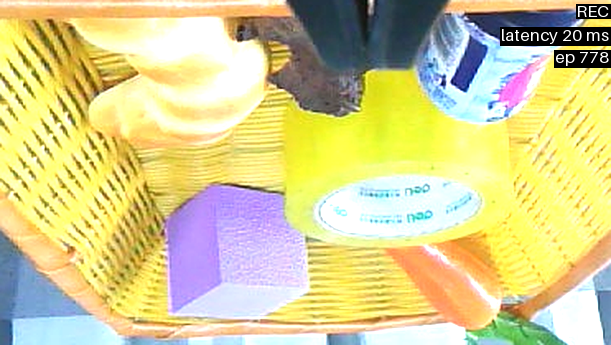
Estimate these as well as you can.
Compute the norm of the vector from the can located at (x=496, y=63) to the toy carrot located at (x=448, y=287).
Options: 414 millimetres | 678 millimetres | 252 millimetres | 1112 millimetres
252 millimetres
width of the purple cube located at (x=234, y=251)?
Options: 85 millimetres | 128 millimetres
85 millimetres
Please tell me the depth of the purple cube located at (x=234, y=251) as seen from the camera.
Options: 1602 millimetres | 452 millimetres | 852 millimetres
452 millimetres
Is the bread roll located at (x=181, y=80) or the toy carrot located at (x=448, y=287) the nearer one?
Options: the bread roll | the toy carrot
the bread roll
